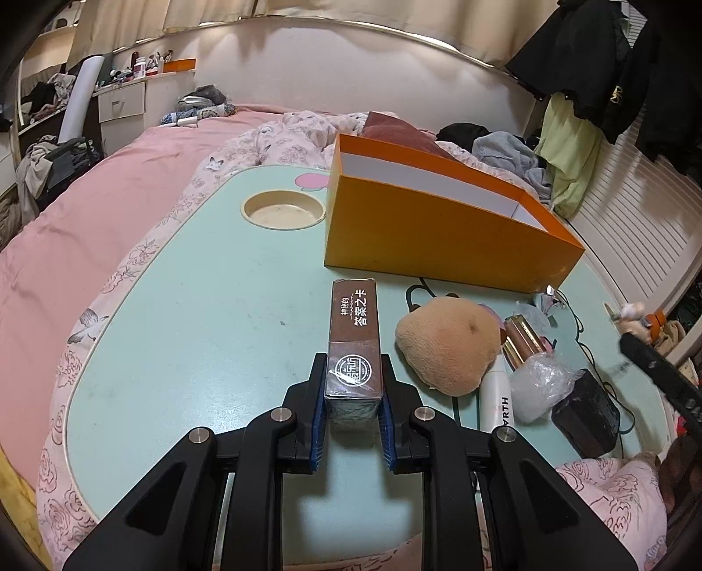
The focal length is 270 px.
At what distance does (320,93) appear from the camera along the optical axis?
1.080 meters

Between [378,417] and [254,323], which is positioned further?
[254,323]

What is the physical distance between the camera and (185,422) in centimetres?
9.6

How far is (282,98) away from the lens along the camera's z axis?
1.096 m

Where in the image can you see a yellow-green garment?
(566, 158)

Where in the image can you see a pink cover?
(109,185)

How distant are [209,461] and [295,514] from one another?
2.15 inches

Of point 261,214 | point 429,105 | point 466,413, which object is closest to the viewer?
point 466,413

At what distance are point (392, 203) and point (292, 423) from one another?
0.129 m

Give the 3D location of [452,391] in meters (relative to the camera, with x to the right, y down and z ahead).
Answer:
(0.050, 0.047, 0.120)

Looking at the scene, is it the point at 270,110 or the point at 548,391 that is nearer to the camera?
the point at 548,391

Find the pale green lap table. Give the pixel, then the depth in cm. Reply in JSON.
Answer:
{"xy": [210, 299], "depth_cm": 14.8}

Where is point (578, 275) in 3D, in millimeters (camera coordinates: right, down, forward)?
(353, -29, 302)

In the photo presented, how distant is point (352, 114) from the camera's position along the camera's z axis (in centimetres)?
98.5

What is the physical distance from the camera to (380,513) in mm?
85

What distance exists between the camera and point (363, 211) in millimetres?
156

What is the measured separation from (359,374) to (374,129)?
45.3 cm

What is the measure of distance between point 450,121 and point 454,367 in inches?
56.69

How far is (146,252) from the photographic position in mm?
228

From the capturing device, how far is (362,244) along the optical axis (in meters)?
0.174
